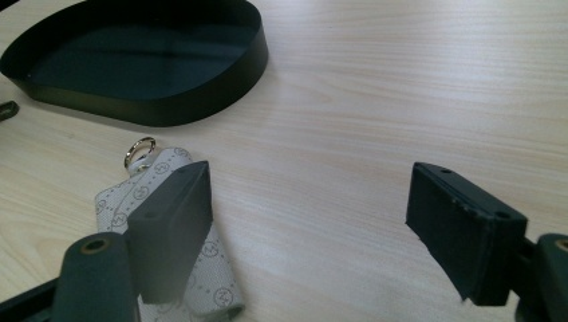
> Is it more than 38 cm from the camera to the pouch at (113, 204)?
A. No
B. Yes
A
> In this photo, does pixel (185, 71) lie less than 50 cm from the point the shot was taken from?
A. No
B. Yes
B
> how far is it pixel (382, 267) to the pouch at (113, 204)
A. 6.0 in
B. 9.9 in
A
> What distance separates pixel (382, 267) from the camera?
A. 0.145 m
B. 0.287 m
A
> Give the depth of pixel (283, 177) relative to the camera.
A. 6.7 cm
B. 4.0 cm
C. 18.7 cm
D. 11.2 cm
C
